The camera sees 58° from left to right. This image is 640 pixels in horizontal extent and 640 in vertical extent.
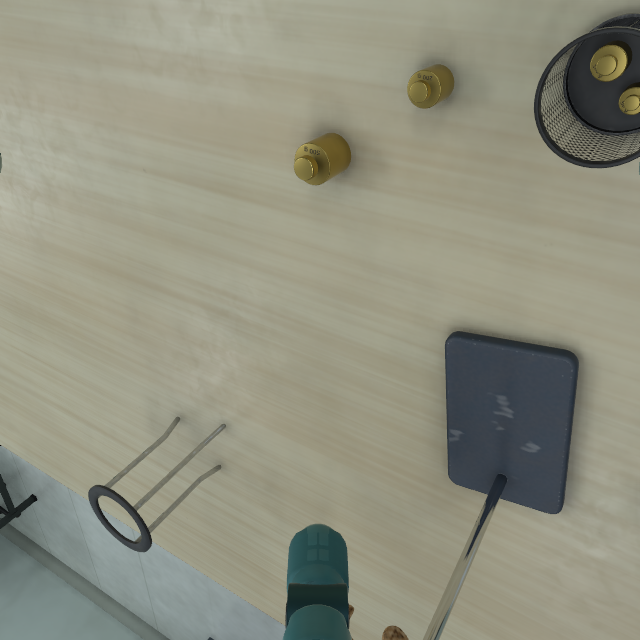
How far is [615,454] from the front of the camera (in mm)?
579

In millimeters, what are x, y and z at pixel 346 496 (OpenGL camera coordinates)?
(39, -258, -846)

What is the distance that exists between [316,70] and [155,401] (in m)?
0.654

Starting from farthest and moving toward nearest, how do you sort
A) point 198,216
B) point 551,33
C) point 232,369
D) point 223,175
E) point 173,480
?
point 173,480 → point 232,369 → point 198,216 → point 223,175 → point 551,33

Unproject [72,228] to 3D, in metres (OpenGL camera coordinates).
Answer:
(-0.379, 0.140, -0.886)

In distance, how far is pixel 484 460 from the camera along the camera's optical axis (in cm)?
65.2

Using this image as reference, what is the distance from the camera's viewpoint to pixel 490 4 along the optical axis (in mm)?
448

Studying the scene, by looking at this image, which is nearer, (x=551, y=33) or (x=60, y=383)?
(x=551, y=33)

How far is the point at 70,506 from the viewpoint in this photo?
400.7cm

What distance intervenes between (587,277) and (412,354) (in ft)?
0.688

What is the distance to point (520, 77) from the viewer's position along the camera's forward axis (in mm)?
461

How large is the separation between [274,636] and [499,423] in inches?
124.84

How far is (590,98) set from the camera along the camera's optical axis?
0.440m

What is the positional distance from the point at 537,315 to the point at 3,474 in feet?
15.942

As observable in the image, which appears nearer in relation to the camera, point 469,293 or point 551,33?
point 551,33

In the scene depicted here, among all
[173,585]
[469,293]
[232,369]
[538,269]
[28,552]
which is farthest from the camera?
[28,552]

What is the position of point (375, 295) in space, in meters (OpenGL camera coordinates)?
(0.062, 0.027, -0.642)

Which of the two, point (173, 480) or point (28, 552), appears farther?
point (28, 552)

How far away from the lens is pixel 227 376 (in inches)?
33.80

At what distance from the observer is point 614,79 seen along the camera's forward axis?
405 mm

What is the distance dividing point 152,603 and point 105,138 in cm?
410.2

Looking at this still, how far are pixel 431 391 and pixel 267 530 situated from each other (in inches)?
19.73

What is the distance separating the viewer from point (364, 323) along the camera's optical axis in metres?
0.669
